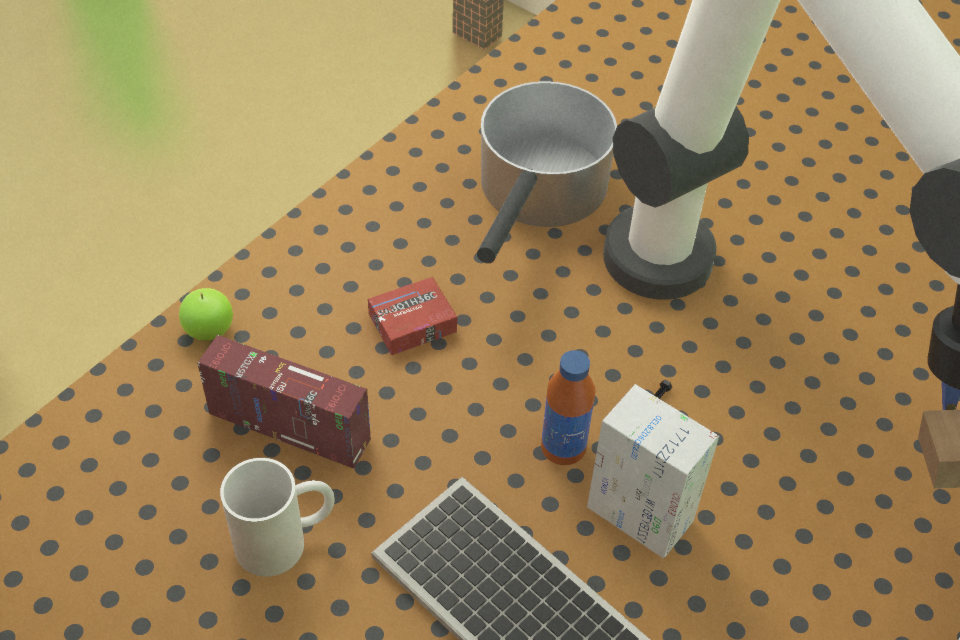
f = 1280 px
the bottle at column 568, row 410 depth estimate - 4.3 feet
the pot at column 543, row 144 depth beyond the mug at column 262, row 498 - 1.3 feet
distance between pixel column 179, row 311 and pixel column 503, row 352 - 1.2 feet
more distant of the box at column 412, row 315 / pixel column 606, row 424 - the box at column 412, row 315
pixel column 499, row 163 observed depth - 5.1 feet
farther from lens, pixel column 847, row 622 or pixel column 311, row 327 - pixel column 311, row 327
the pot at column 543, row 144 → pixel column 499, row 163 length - 0.5 feet
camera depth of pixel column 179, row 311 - 4.8 feet
